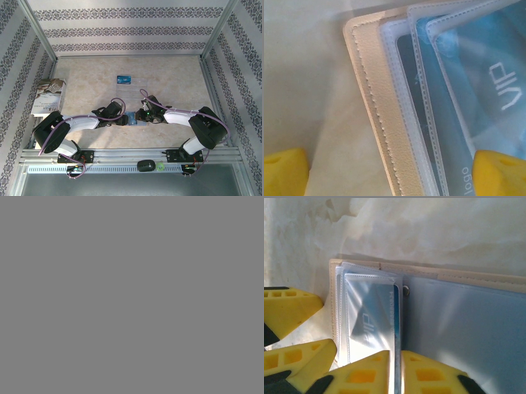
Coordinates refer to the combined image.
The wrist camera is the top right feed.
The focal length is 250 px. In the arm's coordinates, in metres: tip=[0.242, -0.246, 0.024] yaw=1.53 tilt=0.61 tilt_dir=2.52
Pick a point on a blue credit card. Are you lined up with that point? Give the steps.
Blue credit card: pixel (505, 88)
Spot straight below the gripper: (380, 153)
Offset right in the image ≈ 0.053 m
Offset up in the image ≈ 0.028 m
Image right, in the arm's axes = (cos(yaw), sin(yaw)) = (cos(1.53), sin(1.53)) = (0.041, 0.999)
Image up, in the arm's axes = (-sin(yaw), cos(yaw)) = (-0.999, 0.041)
Move = offset right · image right + offset up · image up = 0.053 · (0.041, 0.999) + 0.028 · (-0.999, 0.041) = (-0.026, 0.054) m
Target = tip + move = (0.242, -0.246) + (-0.026, 0.054) = (0.216, -0.192) m
Length of the move = √((-0.026)² + 0.054²) = 0.060 m
Lined up (within 0.02 m)? 0.060 ≥ 0.02, so no
